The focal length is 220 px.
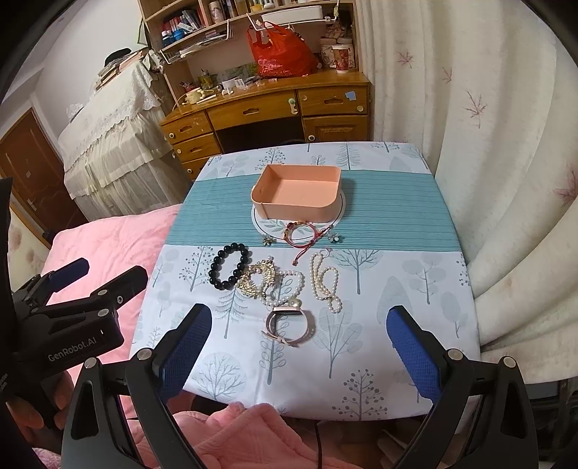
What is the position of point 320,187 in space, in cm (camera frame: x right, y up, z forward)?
(5.4, 14.3, 50.7)

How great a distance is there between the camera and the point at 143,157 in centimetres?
110.2

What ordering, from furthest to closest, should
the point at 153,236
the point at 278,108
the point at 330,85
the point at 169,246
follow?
the point at 278,108, the point at 330,85, the point at 153,236, the point at 169,246

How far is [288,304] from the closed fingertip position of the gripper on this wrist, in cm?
24.4

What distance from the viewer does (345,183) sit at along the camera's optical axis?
50.3cm

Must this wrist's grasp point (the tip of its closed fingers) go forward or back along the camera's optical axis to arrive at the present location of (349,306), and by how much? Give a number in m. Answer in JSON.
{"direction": "forward", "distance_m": 0.216}

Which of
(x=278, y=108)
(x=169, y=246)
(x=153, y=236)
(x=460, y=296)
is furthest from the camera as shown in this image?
(x=278, y=108)

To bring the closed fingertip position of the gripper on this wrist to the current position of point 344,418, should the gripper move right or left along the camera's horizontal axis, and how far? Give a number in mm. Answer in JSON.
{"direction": "right", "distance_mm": 68}

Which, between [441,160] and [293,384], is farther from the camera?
[441,160]

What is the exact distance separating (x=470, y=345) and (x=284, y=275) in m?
0.36

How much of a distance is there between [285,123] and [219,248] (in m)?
0.92

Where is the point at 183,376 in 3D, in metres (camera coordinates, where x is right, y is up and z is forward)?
(-0.050, -0.057, 0.076)

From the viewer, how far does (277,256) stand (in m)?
0.42

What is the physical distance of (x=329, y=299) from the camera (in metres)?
0.36

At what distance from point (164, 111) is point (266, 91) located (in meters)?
0.79

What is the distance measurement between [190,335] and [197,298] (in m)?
0.35

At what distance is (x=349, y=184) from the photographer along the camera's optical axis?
0.50 metres

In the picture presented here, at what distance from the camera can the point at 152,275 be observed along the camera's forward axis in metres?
0.45

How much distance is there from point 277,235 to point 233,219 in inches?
4.99

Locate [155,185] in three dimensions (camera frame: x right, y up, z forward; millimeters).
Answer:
(-1021, 442, 1304)

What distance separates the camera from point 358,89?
845 millimetres

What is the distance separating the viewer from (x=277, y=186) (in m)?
0.53

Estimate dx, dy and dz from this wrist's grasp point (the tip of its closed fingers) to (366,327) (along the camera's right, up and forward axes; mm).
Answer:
(107, -89, 191)

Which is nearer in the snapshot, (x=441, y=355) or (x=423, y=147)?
(x=441, y=355)

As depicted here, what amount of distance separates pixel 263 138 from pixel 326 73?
54.3cm

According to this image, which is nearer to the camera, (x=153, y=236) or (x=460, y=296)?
(x=460, y=296)

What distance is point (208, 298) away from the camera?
1.292 ft
